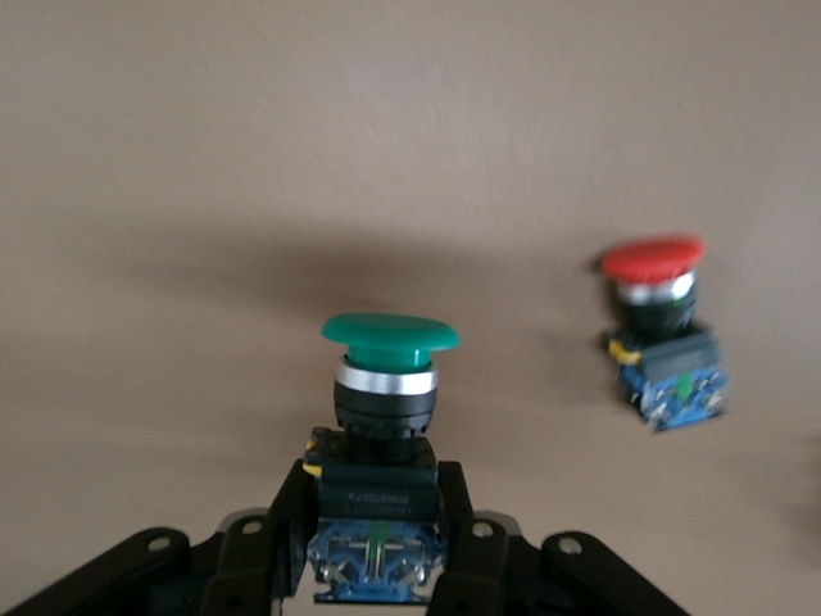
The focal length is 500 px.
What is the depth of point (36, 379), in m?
0.223
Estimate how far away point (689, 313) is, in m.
0.202
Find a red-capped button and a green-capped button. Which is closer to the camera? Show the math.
Red-capped button: at (654, 259), depth ≈ 19.4 cm
Green-capped button: at (386, 343), depth ≈ 13.4 cm
Compare the depths: 13.4 < 19.4
Closer: green-capped button
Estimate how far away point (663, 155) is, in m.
0.209
